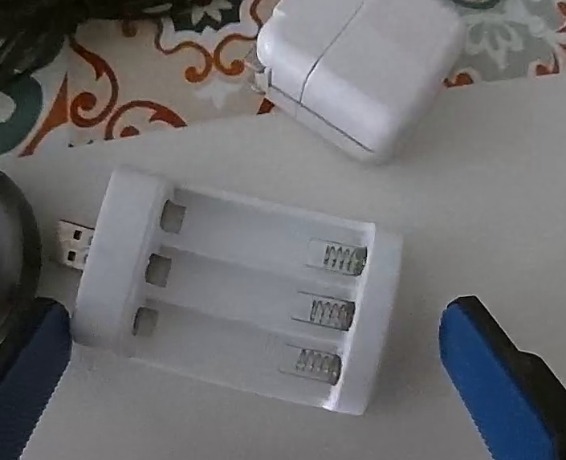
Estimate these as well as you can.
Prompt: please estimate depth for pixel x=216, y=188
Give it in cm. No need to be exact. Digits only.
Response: 13

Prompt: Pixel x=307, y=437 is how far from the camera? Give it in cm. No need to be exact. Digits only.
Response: 12

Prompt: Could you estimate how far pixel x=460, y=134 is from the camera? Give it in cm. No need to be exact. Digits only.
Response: 14

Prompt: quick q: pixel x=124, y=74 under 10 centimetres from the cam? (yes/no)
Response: no

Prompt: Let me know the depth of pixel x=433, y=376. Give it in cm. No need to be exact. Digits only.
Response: 13

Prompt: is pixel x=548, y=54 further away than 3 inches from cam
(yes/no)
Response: yes

